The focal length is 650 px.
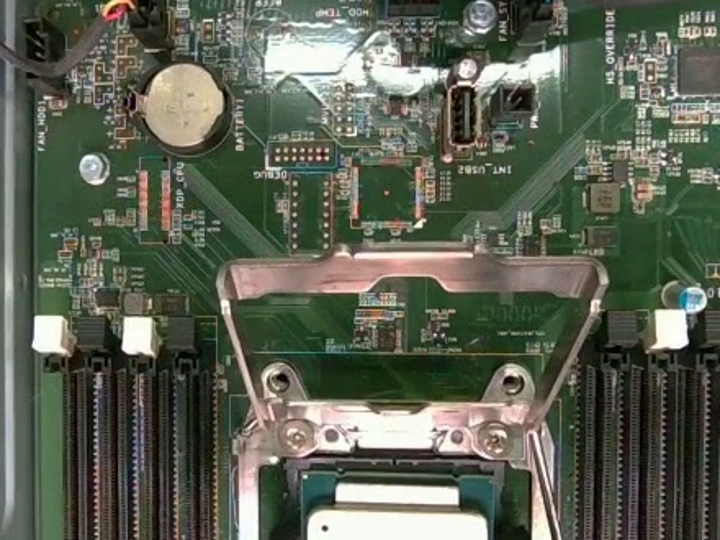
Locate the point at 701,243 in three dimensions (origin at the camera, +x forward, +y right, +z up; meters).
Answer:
(0.157, 0.080, 0.006)

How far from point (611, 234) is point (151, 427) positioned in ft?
0.391

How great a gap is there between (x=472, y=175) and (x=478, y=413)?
5.6 cm

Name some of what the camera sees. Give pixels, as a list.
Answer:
- cpu cover [409,275]

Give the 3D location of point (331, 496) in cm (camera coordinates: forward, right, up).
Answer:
(15.0, -0.7, -5.3)

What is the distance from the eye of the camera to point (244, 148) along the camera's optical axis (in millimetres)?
158

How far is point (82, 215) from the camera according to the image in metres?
0.159

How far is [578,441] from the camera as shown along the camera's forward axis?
155 mm

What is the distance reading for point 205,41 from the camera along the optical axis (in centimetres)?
15.9

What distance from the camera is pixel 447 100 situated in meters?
0.148

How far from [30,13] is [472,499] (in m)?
0.160

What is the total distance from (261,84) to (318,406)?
79 millimetres

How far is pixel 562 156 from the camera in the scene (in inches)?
6.20

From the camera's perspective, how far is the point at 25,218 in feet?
0.515

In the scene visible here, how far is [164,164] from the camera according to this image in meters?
0.159
